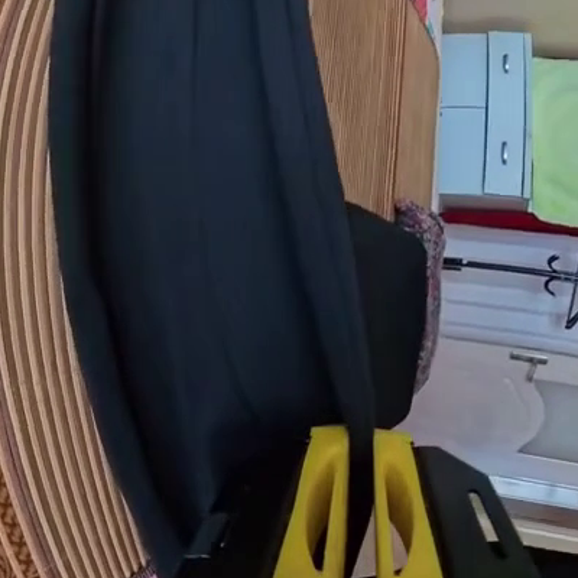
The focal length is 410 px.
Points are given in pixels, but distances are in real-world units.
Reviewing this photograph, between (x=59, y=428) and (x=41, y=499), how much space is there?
60 millimetres

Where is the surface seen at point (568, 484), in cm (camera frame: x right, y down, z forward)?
(199.8, 127.2, 219.2)

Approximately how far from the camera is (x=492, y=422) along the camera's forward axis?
2.48m

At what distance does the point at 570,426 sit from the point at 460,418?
2.602 feet

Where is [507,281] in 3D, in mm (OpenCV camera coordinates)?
(1360, -124, 2389)

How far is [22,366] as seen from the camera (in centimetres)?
28.4

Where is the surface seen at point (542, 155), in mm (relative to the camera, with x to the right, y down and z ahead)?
(1381, -885, 2095)

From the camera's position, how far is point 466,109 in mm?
2114

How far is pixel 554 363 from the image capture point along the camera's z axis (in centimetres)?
224.3

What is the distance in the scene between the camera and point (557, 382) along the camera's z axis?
7.359 ft

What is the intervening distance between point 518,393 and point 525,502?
89.0cm

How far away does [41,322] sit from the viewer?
30.0 cm

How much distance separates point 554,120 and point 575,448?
7.056 ft

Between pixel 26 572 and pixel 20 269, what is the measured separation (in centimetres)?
23.7

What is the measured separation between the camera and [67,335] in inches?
12.63

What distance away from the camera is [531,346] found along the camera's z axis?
2.33 metres

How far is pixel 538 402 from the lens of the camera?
7.569ft

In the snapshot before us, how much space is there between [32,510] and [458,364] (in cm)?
270.5
